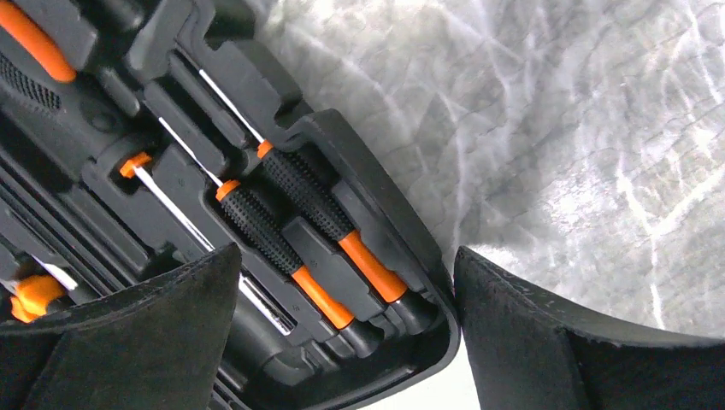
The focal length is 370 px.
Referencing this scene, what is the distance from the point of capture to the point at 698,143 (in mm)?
118

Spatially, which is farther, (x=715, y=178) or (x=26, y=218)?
(x=26, y=218)

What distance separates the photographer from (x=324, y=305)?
161 mm

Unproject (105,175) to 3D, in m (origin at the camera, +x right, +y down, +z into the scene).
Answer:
(-0.115, -0.014, 0.164)

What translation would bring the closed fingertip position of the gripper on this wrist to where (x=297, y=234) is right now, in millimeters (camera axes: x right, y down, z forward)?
(-20, -6, 1)

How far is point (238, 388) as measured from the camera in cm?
20.3

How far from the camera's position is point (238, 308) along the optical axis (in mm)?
196

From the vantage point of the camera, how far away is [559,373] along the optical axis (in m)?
0.07

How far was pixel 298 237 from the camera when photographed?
0.494 feet

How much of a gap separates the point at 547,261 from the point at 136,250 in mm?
195

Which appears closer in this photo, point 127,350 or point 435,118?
point 127,350

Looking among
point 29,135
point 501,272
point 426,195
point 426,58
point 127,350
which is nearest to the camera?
point 127,350

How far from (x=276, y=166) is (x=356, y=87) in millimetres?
44

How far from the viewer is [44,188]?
0.600 ft

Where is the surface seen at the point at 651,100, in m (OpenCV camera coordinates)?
(0.093, -0.034, 0.117)

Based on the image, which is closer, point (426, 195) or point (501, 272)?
point (501, 272)

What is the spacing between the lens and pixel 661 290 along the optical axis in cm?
14.1

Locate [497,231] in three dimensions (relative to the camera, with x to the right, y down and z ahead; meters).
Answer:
(0.056, 0.010, 0.151)

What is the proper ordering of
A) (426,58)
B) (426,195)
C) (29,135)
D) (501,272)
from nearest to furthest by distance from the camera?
1. (501,272)
2. (426,58)
3. (426,195)
4. (29,135)

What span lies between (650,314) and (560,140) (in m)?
0.08

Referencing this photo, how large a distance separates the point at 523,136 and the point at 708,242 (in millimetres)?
74

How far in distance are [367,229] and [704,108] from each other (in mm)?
114

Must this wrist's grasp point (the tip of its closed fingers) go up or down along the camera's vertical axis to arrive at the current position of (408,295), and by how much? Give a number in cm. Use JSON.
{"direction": "down", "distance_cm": 1.8}

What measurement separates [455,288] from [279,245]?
7.4 centimetres

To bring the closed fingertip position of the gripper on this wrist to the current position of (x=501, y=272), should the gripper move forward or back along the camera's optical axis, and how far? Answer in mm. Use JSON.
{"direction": "back", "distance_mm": 39}

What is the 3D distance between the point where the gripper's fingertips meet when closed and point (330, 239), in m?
0.008

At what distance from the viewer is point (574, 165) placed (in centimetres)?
13.2
